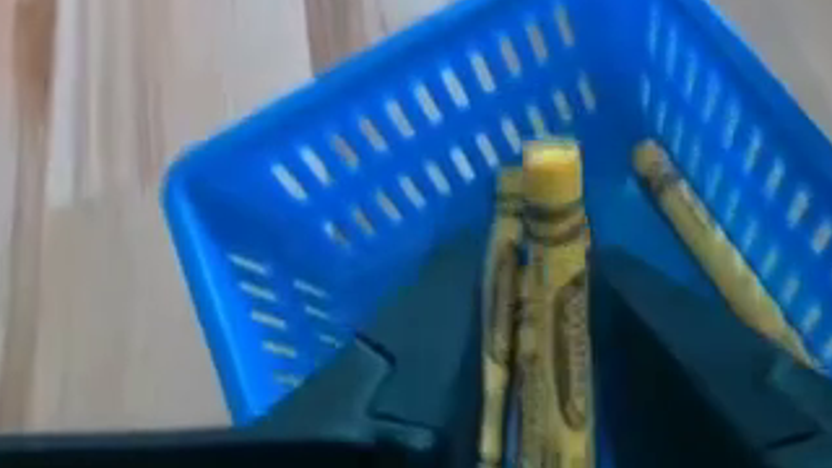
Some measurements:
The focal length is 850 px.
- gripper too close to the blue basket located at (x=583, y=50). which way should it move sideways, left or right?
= left
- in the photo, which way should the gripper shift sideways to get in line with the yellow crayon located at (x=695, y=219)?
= right
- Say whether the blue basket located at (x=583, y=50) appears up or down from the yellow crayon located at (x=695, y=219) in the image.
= up
